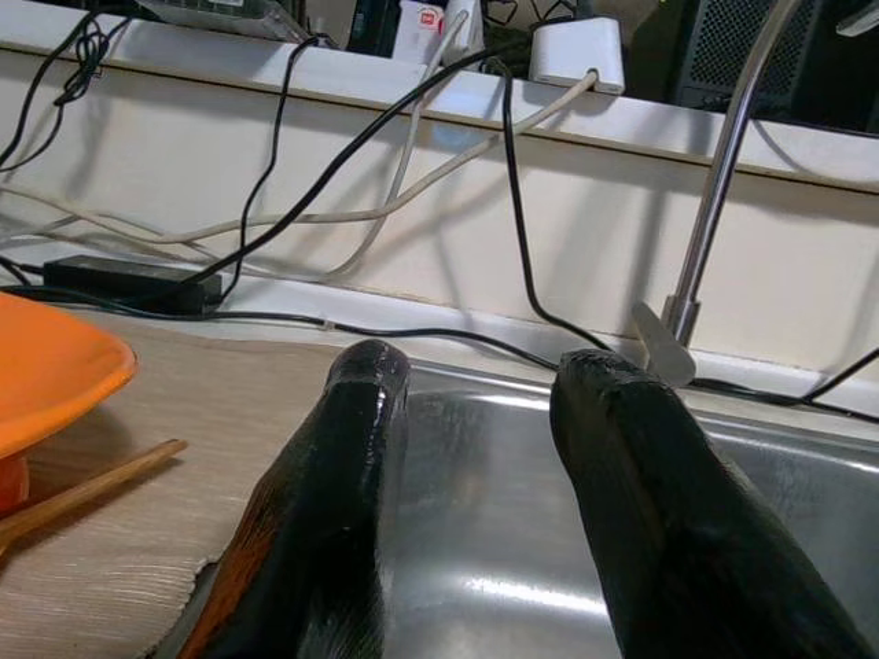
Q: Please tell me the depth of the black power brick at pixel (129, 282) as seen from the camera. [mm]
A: The black power brick at pixel (129, 282) is at a depth of 461 millimetres.
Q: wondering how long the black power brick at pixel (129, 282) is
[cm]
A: Physically, the black power brick at pixel (129, 282) is about 14 centimetres in length.
